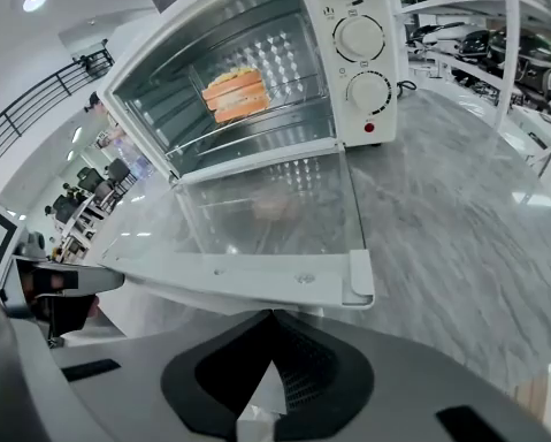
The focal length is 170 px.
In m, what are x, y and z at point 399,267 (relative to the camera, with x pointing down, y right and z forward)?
(0.040, 0.109, 0.130)

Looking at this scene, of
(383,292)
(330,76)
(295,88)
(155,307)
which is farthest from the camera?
(295,88)

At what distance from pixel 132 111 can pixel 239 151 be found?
0.723ft

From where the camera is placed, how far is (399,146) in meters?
0.222

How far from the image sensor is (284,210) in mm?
219

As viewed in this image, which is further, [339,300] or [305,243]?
[305,243]

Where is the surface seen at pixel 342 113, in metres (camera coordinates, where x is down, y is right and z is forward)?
(-0.133, 0.083, 0.188)

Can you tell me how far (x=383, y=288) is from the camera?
0.125 metres

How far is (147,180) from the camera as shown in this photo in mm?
576

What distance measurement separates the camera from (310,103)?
1.228 feet

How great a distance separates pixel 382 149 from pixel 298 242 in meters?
0.199

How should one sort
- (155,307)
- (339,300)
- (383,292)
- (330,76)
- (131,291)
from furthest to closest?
(131,291) > (155,307) > (330,76) > (383,292) > (339,300)

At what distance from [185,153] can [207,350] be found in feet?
1.286

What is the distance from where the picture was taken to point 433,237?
0.132 meters

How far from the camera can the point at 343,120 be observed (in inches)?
7.66

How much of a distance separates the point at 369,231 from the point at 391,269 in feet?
0.143

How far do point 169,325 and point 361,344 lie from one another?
0.683 feet

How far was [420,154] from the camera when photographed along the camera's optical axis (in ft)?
0.649

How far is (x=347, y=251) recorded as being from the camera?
157 millimetres

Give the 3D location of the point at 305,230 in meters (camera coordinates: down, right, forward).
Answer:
(0.011, 0.033, 0.189)

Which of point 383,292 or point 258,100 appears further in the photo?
point 258,100

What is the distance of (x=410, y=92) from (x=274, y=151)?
1.418ft
